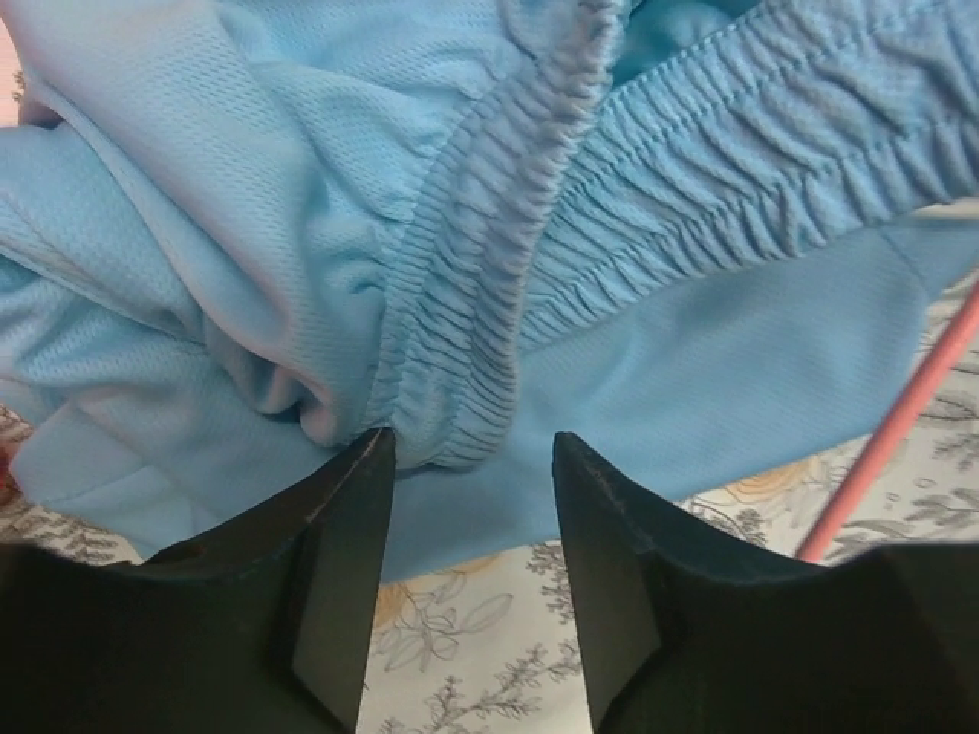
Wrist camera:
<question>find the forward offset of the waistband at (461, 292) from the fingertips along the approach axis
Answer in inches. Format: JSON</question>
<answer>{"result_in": 1.1}</answer>
